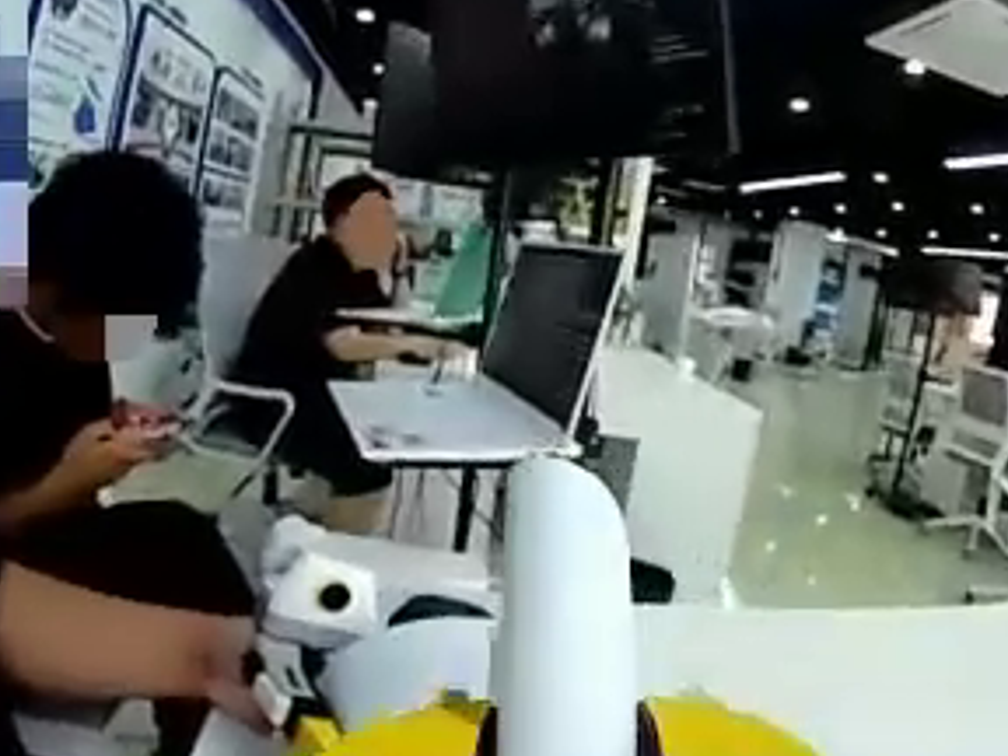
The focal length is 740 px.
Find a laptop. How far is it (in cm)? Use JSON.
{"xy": [491, 362], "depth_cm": 114.2}
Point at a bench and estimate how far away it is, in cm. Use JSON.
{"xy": [981, 747], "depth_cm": 55.6}
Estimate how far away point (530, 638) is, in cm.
10.7
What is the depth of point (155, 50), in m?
2.44
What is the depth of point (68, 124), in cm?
190.3
